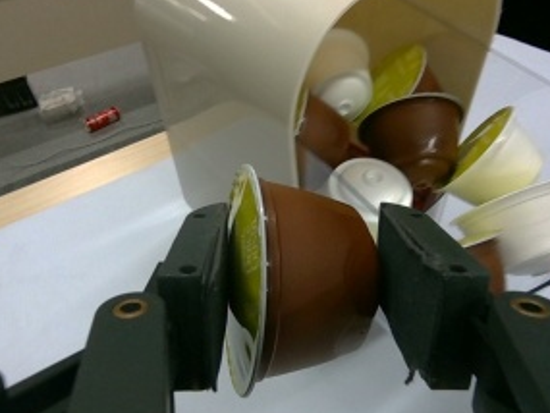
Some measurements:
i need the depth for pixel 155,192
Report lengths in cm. 39.8 cm
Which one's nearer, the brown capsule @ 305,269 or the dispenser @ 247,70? the brown capsule
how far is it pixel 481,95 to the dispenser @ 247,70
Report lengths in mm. 135 mm
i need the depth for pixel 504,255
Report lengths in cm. 17.3 cm
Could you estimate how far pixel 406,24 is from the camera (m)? 0.229 m
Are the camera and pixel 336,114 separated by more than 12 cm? yes
